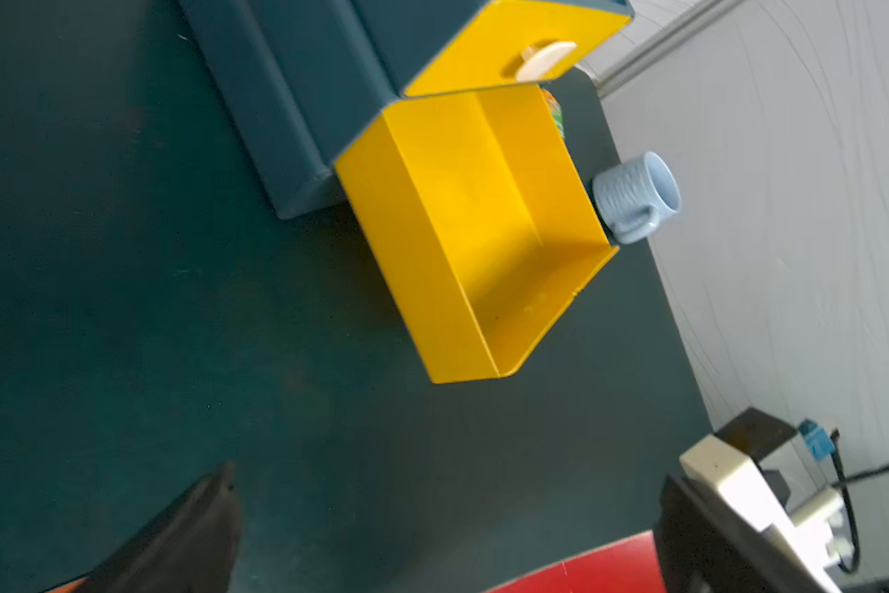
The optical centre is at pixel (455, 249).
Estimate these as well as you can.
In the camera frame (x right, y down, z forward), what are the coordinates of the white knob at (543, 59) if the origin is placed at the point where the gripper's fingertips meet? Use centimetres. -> [5.7, -16.0, 19.9]
